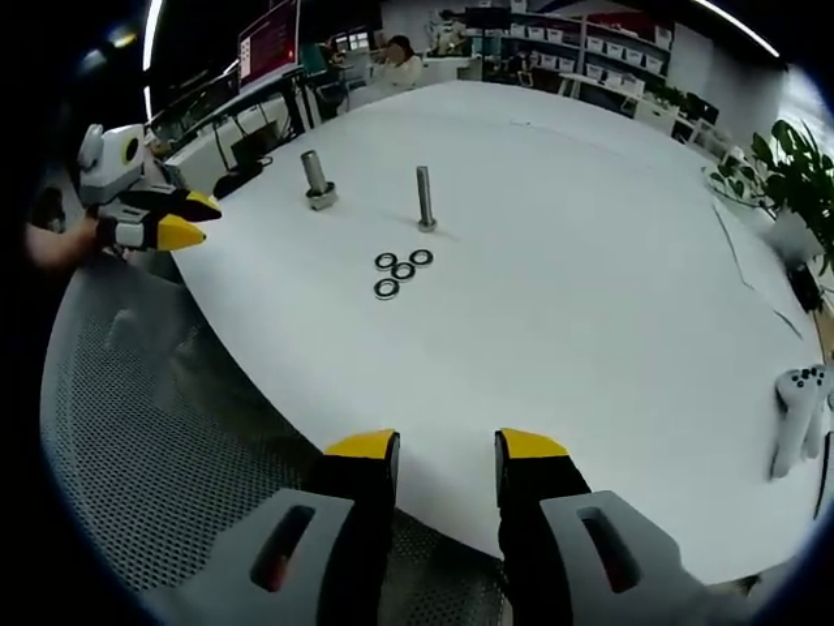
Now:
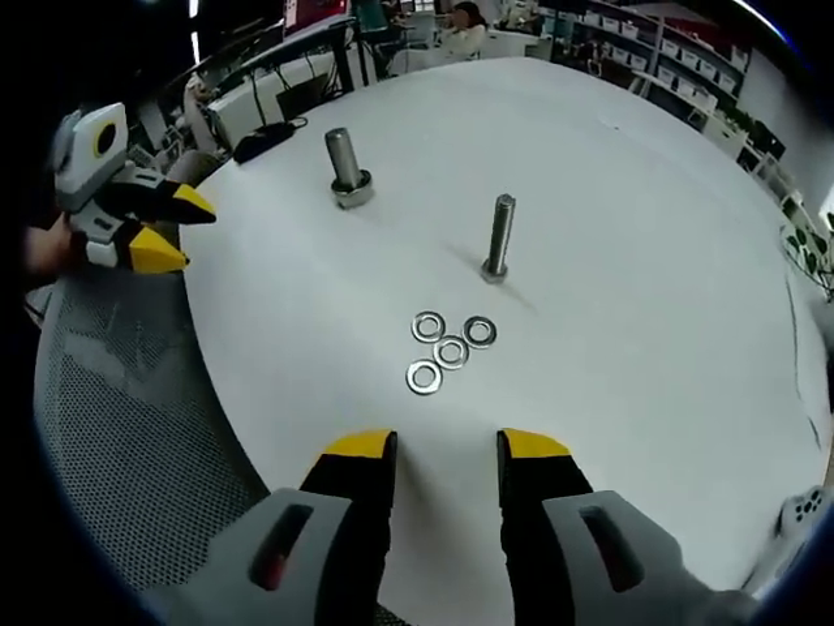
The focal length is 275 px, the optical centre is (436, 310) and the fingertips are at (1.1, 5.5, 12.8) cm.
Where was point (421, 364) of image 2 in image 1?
[383, 282]
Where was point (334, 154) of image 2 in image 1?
[308, 169]
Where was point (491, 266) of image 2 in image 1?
[425, 221]
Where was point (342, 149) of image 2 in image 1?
[313, 165]
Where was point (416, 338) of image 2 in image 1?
[377, 269]
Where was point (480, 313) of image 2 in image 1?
[420, 248]
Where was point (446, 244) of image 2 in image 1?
[393, 216]
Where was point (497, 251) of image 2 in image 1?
[424, 205]
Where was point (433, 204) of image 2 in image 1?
[381, 196]
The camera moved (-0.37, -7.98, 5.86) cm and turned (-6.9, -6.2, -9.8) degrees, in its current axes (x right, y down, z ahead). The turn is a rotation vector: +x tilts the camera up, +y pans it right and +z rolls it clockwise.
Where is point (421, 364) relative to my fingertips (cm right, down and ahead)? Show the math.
Same point in image 1: (383, 282)
Lens distortion: small
Without the rotation = (383, 282) rotated by (6.9, 6.2, 9.8) degrees = (421, 243)
Shift in y = 243 − 364 = -121 px
Pixels from centre = 243 − 310 = -67 px
Depth = (focal length × move down − pixels from centre × move ahead) ÷ shift = (275 × (-7.98) − (-67) × 5.86) ÷ (-121) = (-2194.5 − (-392.62)) ÷ (-121) = -1801.88 ÷ (-121) = 14.9 cm
Right of the camera = (x − centre x) × depth ÷ focal length = (421 − 436) × 14.9 ÷ 275 = -0.8 cm
Down from the camera = (y − centre y) × depth ÷ focal length = (364 − 310) × 14.9 ÷ 275 = 2.9 cm
Offset = (right, down, depth) − fingertips = (-0.8, 2.9, 14.9) − (1.1, 5.5, 12.8) = (-1.9, -2.6, 2.1) cm
Between the fingers? no
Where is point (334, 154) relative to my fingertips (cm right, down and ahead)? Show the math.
Same point in image 1: (308, 169)
Lens distortion: too large to triangulate
Estimated depth ≈ 17.3 cm
Right of the camera ≈ -7.7 cm
Down from the camera ≈ -11.8 cm
Offset = (right, down, depth) − fingertips = (-7.7, -11.8, 17.3) − (1.1, 5.5, 12.8) = (-8.8, -17.3, 4.5) cm
Between the fingers? no
